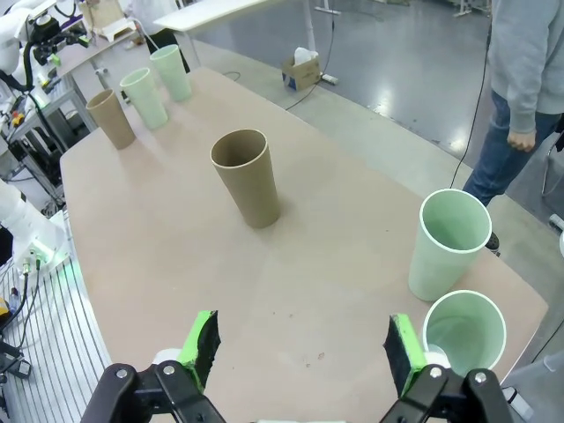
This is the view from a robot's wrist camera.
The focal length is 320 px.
Quick question, how long is the tan cup at <241, 153> (centimeters)? Answer in JSON.
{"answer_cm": 16.7}
width of the tan cup at <241, 153> (centimeters)? Answer in JSON.
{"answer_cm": 7.2}
Camera distance of the tan cup at <241, 153> (centimeters)? Answer in JSON.
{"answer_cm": 49.9}
